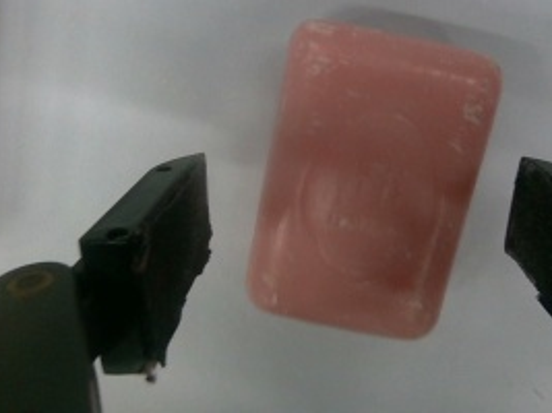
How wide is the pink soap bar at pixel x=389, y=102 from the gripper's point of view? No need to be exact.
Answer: I'd put it at 5 cm.
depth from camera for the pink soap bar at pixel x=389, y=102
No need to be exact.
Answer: 10 cm or so.
